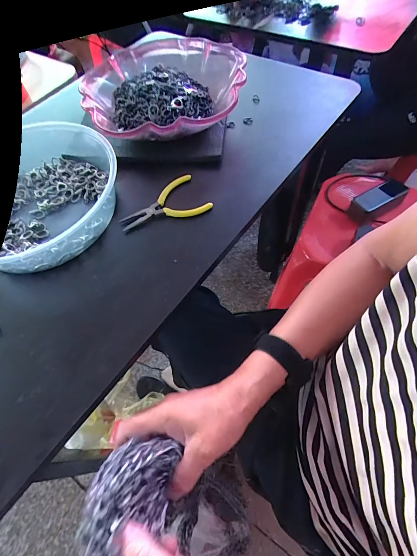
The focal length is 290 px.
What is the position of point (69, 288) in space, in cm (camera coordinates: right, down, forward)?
(-16.8, 1.3, 35.1)

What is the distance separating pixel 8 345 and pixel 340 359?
0.358 meters

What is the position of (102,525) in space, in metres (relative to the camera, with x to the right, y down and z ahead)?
(-0.070, 0.165, 0.193)

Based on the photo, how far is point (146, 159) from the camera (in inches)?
17.20

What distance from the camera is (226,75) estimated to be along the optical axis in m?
0.561

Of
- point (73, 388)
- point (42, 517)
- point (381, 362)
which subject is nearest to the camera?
point (381, 362)

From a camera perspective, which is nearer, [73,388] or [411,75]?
[73,388]

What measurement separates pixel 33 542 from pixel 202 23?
1442 millimetres

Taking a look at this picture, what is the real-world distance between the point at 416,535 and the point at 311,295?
195 mm

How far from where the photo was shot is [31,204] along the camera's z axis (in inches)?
16.51

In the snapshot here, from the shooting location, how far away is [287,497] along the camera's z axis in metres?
0.343

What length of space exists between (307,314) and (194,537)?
75.7cm

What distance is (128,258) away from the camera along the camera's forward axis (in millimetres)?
362

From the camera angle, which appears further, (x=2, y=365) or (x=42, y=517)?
(x=42, y=517)

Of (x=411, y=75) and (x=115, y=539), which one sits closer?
(x=115, y=539)

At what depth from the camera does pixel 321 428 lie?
0.302 metres

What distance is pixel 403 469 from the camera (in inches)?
8.36

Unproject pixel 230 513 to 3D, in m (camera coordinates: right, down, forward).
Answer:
(0.060, 0.648, 0.797)

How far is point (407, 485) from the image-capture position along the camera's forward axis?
0.676 ft

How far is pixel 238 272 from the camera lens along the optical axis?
1225 mm

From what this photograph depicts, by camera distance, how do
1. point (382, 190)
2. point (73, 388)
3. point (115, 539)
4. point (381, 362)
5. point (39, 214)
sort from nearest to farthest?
1. point (115, 539)
2. point (381, 362)
3. point (73, 388)
4. point (39, 214)
5. point (382, 190)

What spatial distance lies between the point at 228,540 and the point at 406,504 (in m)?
0.766

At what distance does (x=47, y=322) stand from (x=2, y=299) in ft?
0.248
